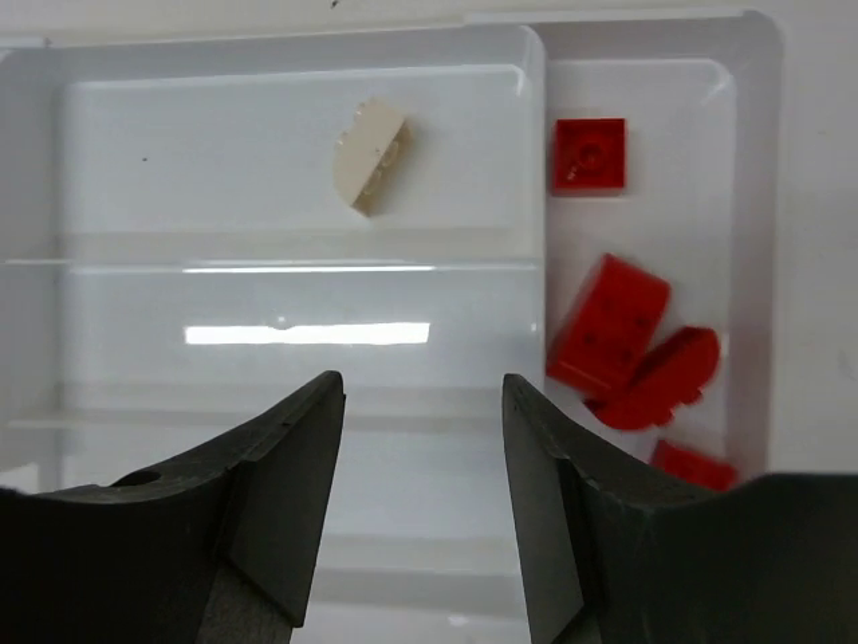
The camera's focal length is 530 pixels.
In the picture, is the cream brick @ (372, 157) further left or further right than the red bricks?
left

To reach the red bricks, which vertical direction in the picture must the cream brick @ (372, 157) travel?
down

